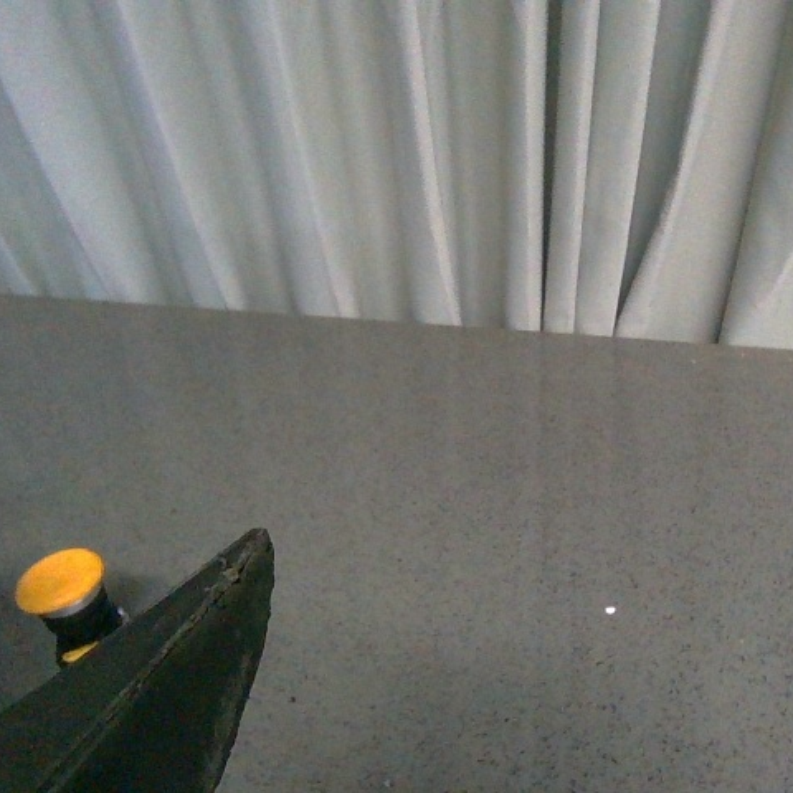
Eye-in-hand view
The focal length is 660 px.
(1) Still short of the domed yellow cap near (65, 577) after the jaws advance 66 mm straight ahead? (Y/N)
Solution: Y
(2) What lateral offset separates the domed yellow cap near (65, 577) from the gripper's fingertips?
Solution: 214 mm to the left
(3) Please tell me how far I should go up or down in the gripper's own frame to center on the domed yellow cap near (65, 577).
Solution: 159 mm down
